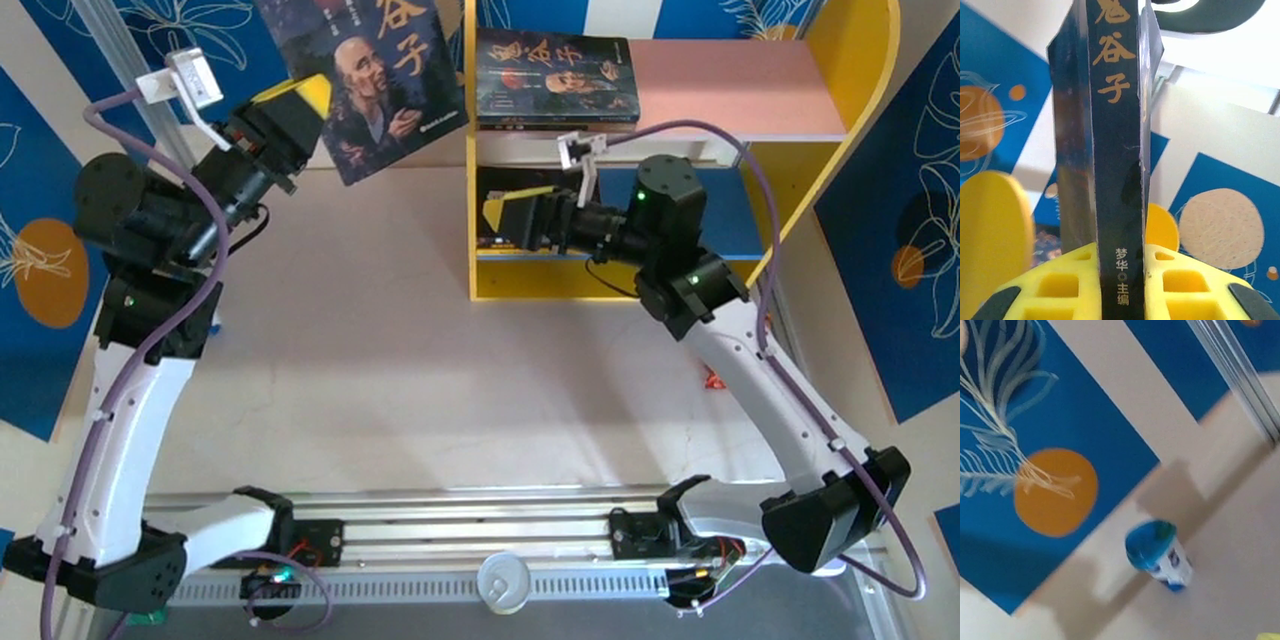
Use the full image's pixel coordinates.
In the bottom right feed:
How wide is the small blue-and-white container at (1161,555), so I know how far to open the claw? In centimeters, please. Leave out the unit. 9.0
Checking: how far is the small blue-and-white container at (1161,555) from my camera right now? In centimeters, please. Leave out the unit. 66.9
